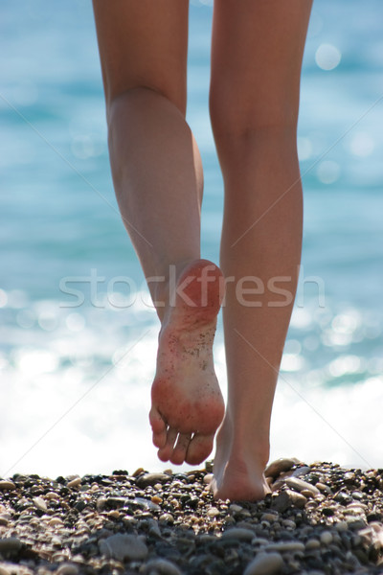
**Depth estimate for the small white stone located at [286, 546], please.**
About 1.17 m

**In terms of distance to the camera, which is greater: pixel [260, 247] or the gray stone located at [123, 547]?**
Pixel [260, 247]

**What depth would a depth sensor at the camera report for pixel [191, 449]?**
About 1.27 m

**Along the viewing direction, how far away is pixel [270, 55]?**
About 1.38 m

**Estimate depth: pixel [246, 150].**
About 1.40 m

